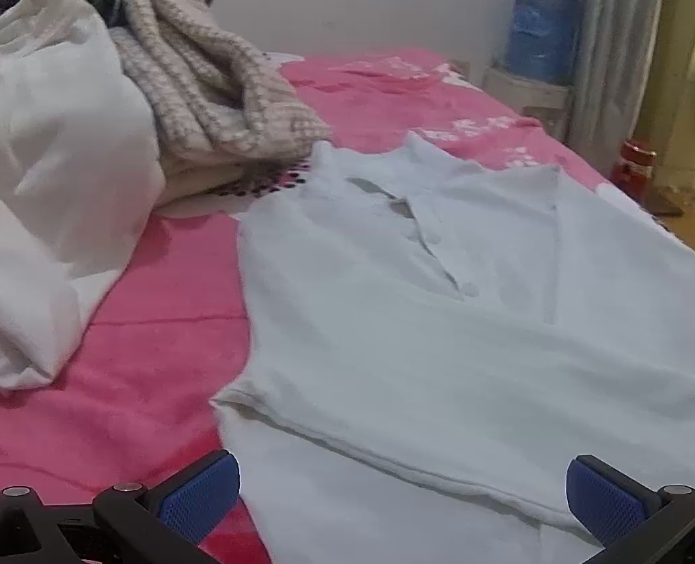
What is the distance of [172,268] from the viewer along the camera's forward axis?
0.381m

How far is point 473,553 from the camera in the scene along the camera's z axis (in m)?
0.197

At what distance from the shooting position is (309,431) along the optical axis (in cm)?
24.4

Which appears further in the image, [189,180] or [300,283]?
[189,180]

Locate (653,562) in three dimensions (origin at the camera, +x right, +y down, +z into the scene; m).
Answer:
(0.046, 0.042, 0.059)

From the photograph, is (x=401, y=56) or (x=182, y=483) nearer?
(x=182, y=483)

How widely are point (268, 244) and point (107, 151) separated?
0.139 meters

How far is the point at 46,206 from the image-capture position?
314 millimetres

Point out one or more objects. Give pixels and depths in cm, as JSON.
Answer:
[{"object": "white polo shirt", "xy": [469, 326], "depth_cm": 31.7}, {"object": "bed", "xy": [162, 312], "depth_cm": 33.7}]

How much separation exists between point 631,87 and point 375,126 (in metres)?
1.278

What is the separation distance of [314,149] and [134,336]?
0.324m

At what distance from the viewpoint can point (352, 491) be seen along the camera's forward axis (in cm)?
22.0

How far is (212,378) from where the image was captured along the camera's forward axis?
0.292 meters

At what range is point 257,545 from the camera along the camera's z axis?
0.687 ft

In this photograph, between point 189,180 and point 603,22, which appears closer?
point 189,180

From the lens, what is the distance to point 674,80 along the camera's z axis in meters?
1.497

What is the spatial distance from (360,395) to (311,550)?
0.090m

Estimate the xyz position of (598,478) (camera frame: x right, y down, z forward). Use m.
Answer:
(0.059, 0.046, 0.104)
